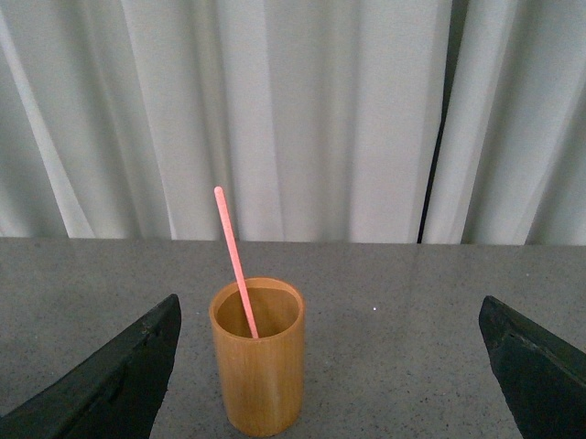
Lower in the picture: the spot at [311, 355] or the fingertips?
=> The spot at [311, 355]
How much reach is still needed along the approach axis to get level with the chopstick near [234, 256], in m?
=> 0.195 m
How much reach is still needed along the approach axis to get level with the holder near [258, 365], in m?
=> 0.117 m
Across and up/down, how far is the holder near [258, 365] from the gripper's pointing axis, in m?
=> Left by 0.036 m; down by 0.171 m
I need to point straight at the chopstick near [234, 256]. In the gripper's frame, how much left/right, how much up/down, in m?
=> Left by 0.062 m; down by 0.120 m
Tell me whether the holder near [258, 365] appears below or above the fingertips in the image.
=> Below
